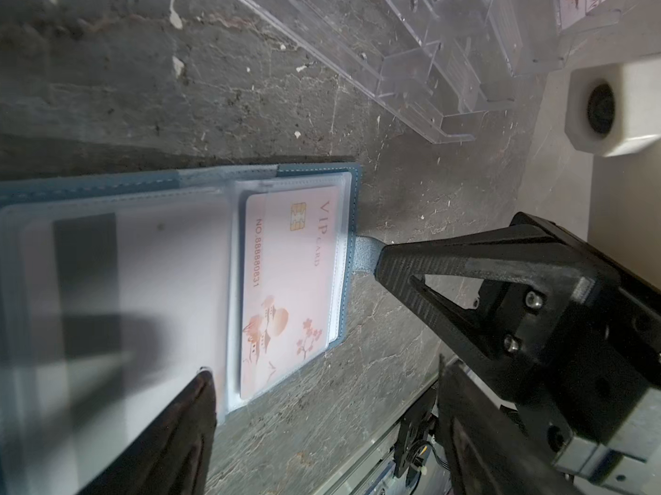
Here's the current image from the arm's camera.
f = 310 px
Prompt: If you flipped this picture across its horizontal axis, on which side of the VIP card near column 290, row 286 would the striped card near column 126, row 286 be: left or right?
Options: left | right
Response: left

Prompt: After turning the image 90 degrees counterclockwise, is the striped card near column 126, row 286 below or above the VIP card near column 290, row 286?
Options: below | above
Response: below

Prompt: Suppose a lens blur is added that grows stronger with distance from the camera. Which of the VIP card near column 290, row 286 or the striped card near column 126, row 286 would be less blurred?
Options: the striped card | the VIP card
Response: the striped card

